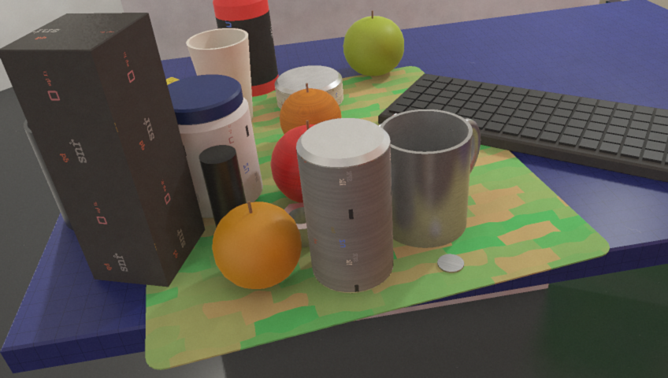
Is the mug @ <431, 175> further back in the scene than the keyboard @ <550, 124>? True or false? False.
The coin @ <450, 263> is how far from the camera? 0.457 m.
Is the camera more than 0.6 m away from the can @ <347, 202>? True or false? False.
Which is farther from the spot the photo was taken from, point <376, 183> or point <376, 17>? Point <376, 17>.
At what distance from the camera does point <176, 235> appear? 0.469 m.
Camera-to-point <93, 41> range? 0.364 m.
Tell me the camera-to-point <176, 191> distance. 0.465 m.
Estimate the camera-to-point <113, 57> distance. 0.374 m.
